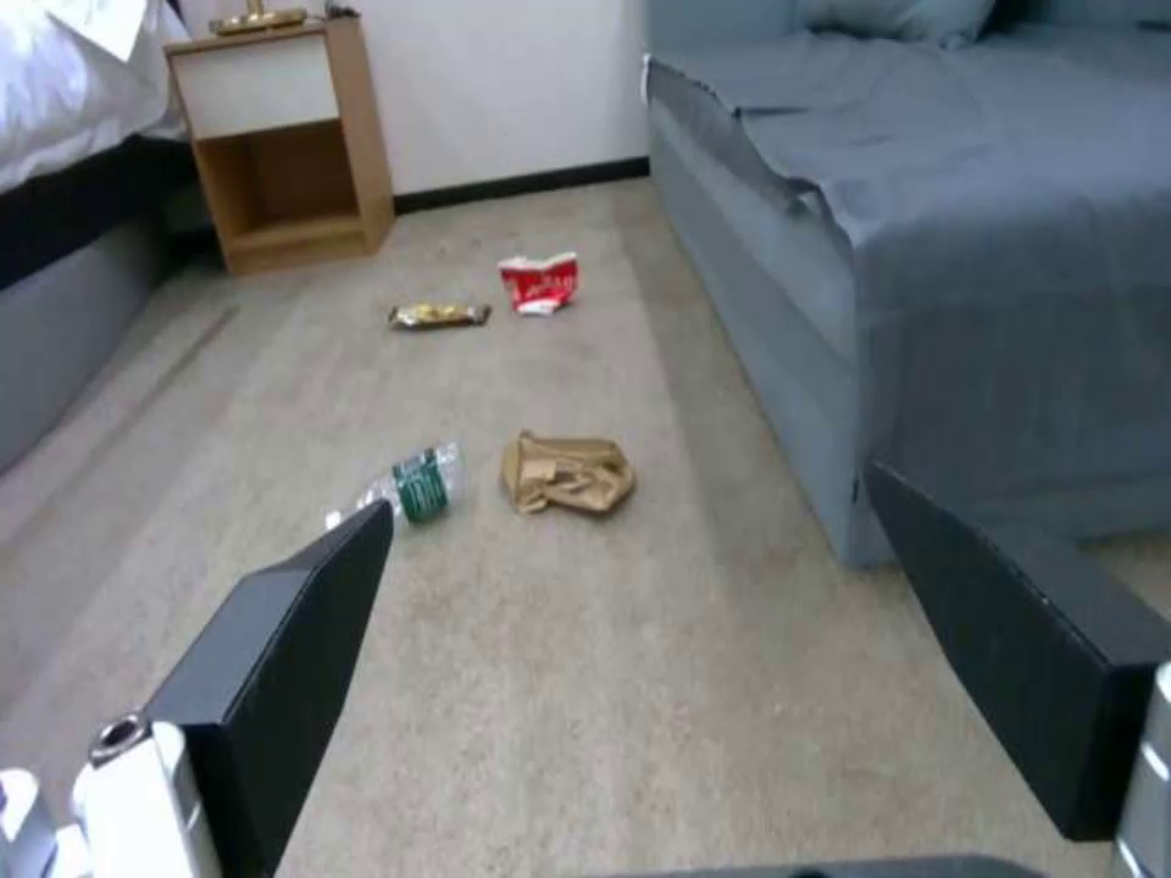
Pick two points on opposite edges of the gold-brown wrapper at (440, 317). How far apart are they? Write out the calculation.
Actual size ≈ 20.9 cm
Edge pixels: (389, 317), (488, 317)
Apparent size = 488 − 389 = 99 px
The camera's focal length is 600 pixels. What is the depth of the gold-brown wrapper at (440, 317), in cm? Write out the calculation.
Depth = focal length × actual size ÷ apparent size = 600 × 20.9 ÷ 99 = 126.7 cm
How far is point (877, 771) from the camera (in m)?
0.475
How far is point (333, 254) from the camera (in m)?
1.649
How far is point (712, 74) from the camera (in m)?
1.038
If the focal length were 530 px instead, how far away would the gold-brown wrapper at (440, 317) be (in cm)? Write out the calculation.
Depth = focal length × actual size ÷ apparent size = 530 × 20.9 ÷ 99 = 111.9 cm
